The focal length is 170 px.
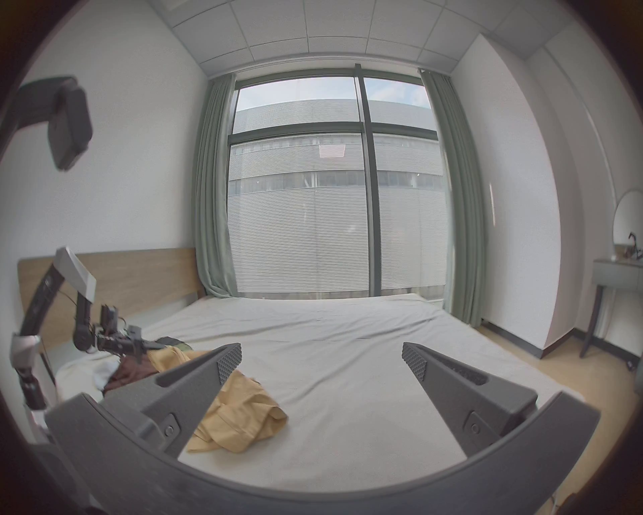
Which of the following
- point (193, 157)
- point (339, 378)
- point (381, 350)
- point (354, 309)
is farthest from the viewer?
point (193, 157)

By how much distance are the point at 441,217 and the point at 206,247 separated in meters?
2.188

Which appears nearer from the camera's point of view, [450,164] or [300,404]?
[300,404]

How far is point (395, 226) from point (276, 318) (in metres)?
1.216

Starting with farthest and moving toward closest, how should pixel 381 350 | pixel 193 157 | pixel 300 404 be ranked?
pixel 193 157
pixel 381 350
pixel 300 404

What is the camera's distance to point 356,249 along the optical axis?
1.588 metres

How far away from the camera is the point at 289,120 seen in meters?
1.514

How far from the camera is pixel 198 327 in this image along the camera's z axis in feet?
2.811

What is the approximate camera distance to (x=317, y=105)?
1.508 m

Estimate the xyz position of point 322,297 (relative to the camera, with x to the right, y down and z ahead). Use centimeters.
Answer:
(1.1, 37.0, 160.7)

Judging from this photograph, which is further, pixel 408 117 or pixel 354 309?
pixel 408 117

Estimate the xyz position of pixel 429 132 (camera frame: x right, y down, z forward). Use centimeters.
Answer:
(116.2, -133.8, 141.0)

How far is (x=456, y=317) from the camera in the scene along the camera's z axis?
4.342 feet

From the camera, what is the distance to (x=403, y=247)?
1.459 m

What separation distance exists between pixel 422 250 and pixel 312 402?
1486 mm

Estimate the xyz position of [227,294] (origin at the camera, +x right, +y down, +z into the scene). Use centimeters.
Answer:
(-87.1, 34.6, 148.3)

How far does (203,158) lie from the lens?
1.318 m

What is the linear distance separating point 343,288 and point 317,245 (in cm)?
46.1

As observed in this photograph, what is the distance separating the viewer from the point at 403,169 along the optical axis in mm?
1429

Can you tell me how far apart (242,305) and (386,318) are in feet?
3.484

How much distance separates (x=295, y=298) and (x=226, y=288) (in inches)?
25.77

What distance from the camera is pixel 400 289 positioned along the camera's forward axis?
57.84 inches

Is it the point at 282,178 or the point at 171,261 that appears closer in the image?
the point at 171,261
